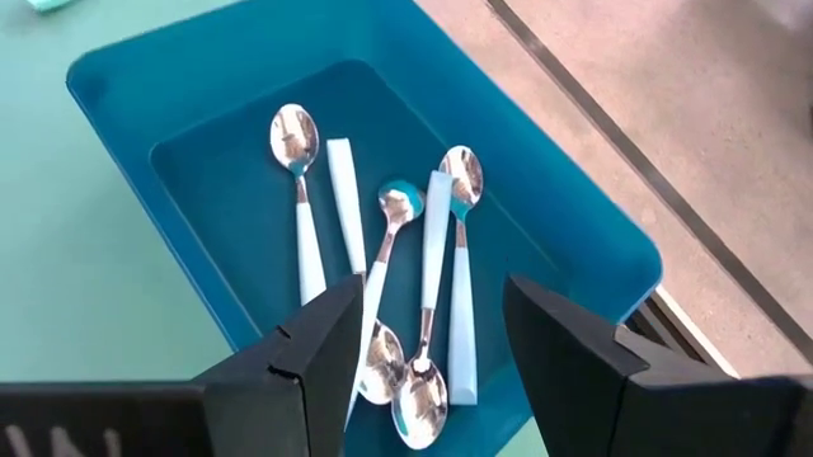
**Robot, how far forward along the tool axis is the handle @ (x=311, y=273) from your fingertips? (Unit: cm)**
11.0 cm.

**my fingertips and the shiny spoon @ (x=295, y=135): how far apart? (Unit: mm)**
187 mm.

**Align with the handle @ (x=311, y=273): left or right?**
Left.

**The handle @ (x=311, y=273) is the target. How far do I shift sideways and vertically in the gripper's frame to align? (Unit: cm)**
Left by 6.2 cm, then down by 4.9 cm.

